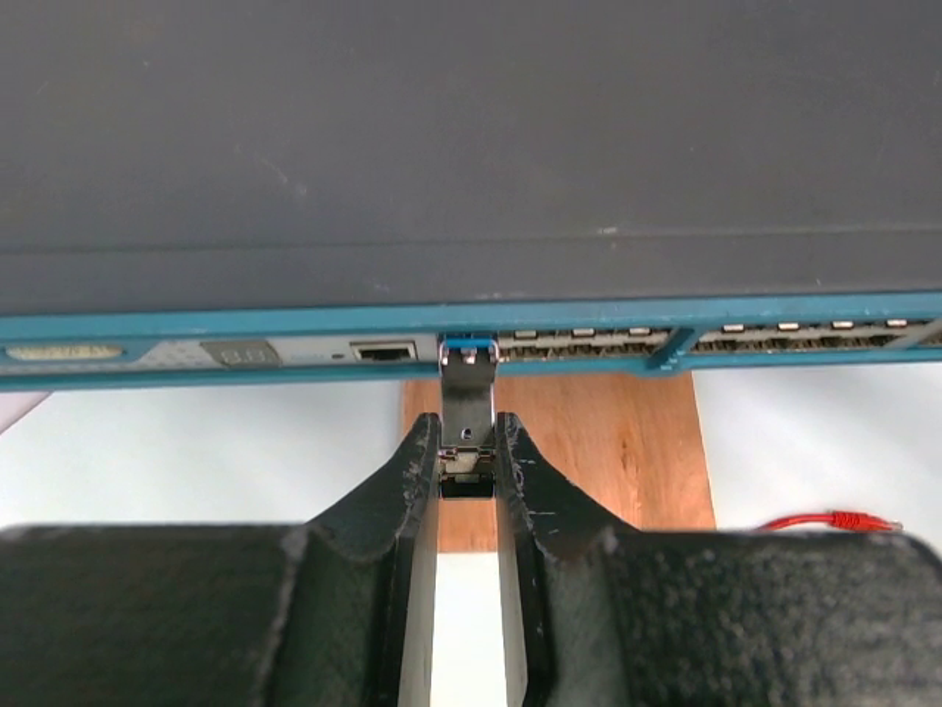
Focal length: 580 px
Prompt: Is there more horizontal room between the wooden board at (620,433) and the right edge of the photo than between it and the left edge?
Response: no

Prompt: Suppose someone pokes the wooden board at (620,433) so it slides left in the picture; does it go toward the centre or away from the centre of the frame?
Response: toward the centre

